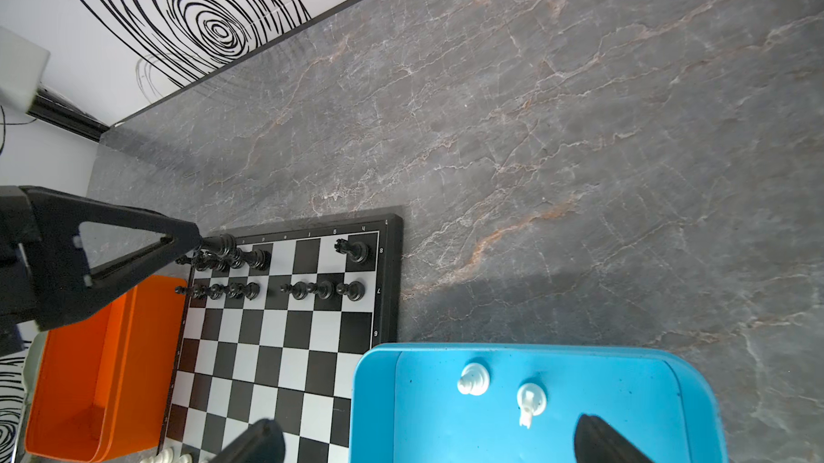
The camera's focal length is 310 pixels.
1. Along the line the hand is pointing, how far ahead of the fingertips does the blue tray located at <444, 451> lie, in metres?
0.07 metres.
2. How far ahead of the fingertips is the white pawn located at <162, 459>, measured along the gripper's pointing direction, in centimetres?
13 centimetres.
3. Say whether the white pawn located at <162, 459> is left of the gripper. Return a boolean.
True
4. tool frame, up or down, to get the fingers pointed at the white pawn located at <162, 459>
Down.
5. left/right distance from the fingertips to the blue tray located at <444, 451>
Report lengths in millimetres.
Right: 14 millimetres.
